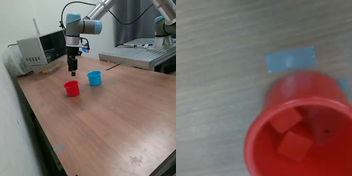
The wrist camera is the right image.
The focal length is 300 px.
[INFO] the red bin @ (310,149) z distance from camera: 287 mm
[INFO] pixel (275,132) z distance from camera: 282 mm
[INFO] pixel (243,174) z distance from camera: 321 mm
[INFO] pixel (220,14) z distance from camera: 251 mm
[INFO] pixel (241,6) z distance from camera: 247 mm
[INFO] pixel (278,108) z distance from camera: 201 mm
